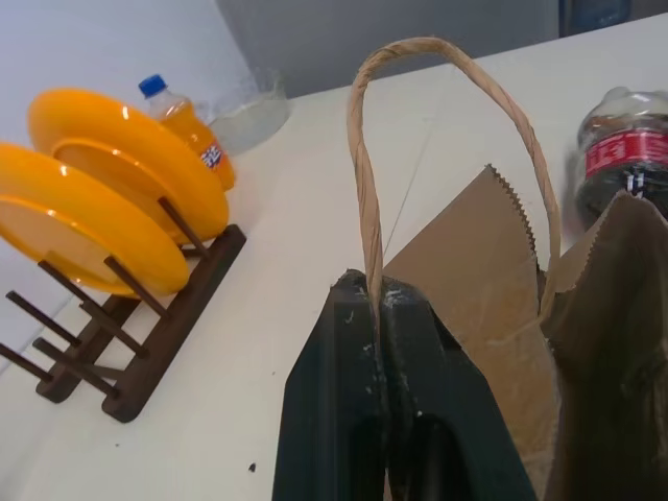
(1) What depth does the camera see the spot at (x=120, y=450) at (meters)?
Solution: Roughly 0.31 m from the viewpoint.
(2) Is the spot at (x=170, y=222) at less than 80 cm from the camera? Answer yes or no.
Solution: yes
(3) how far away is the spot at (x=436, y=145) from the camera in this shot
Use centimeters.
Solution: I'd estimate 42 cm.
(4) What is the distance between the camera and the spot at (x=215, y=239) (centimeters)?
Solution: It's 42 cm away.
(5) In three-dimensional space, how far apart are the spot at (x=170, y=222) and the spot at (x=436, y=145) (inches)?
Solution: My estimate is 11 in.
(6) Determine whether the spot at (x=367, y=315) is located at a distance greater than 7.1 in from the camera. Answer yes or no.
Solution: no
